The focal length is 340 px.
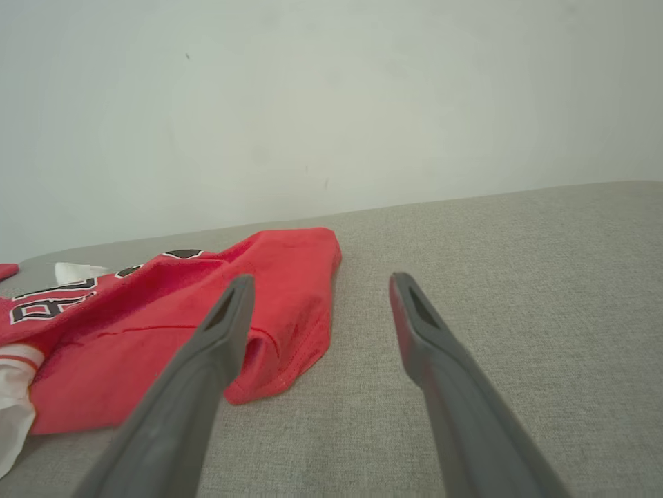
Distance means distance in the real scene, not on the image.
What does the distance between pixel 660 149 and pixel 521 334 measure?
554mm

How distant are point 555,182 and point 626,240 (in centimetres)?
31.8

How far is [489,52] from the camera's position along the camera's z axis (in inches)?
19.56

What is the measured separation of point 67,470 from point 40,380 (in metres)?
0.068

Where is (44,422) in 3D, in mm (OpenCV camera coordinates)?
(-188, 113, 213)

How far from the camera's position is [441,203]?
0.437 metres

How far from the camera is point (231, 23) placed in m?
0.520

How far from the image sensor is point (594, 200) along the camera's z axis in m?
0.380

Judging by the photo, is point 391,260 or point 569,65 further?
point 569,65

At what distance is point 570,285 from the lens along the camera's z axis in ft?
0.832

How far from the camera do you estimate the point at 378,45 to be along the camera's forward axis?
0.510 m

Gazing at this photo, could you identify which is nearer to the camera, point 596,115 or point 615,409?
point 615,409

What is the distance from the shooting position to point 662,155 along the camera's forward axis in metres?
0.528

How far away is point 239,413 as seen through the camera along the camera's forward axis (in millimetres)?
210

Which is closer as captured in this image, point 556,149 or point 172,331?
point 172,331

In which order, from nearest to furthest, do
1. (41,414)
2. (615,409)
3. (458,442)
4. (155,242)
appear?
(458,442) < (615,409) < (41,414) < (155,242)

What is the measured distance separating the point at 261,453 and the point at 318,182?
19.58 inches

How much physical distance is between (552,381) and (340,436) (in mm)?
126

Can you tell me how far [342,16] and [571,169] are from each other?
0.446 m

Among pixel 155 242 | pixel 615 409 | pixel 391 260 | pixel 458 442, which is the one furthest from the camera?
pixel 155 242

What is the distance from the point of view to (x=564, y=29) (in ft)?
1.542

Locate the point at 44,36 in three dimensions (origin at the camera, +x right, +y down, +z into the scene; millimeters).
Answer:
(-500, -371, 560)

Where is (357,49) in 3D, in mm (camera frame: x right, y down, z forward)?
(40, -308, 516)
